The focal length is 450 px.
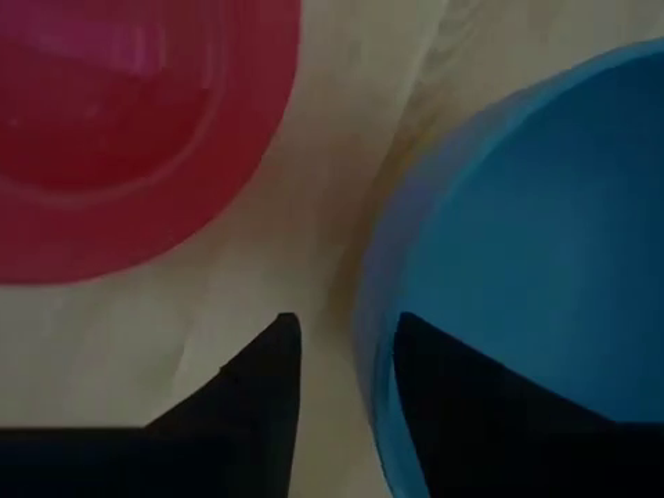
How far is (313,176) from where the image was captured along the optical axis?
159mm

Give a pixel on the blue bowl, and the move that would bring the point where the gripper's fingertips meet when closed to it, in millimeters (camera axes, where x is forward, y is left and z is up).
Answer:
(583, 237), offset (55, -86, 24)

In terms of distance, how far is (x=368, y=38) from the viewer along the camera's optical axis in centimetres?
15.2

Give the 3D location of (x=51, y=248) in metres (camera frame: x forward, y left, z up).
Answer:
(0.137, 0.089, 0.000)

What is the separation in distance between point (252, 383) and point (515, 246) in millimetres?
126

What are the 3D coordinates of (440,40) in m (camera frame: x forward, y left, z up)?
(0.160, -0.038, 0.073)

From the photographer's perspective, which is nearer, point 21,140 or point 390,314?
point 390,314

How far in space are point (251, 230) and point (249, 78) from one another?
0.050 m

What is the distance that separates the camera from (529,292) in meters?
0.171

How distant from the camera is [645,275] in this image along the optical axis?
163mm

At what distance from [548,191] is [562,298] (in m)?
0.045

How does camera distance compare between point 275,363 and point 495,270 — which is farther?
point 495,270

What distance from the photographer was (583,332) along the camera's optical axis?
0.172 m

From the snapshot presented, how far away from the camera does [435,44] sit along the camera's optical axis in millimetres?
159

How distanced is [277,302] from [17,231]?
0.288ft

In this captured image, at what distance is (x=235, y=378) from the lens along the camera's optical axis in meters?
0.070

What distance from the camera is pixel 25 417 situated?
150 mm

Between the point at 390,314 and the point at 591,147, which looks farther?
the point at 591,147
